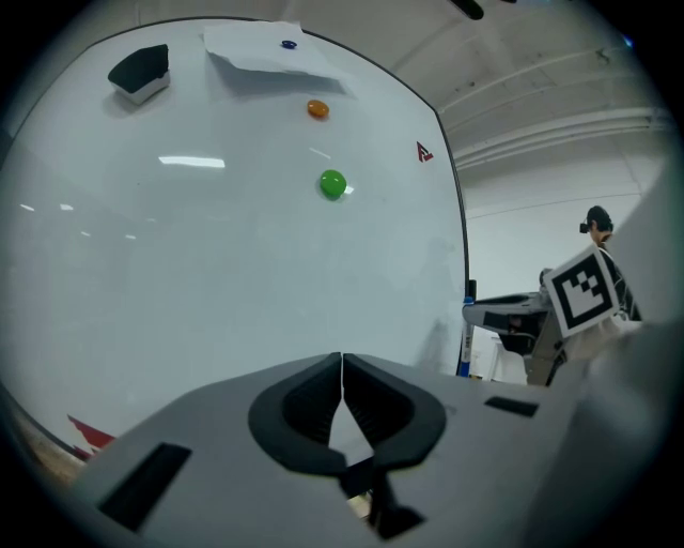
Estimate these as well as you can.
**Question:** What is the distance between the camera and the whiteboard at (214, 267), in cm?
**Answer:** 11.1 centimetres

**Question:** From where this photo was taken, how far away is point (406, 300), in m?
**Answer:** 0.213 metres

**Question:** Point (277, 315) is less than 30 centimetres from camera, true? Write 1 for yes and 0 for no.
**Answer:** 1

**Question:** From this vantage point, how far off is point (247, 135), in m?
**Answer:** 0.121 metres

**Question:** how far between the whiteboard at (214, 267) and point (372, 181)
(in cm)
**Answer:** 20.3 centimetres

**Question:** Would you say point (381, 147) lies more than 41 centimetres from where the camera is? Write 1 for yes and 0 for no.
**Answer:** 0

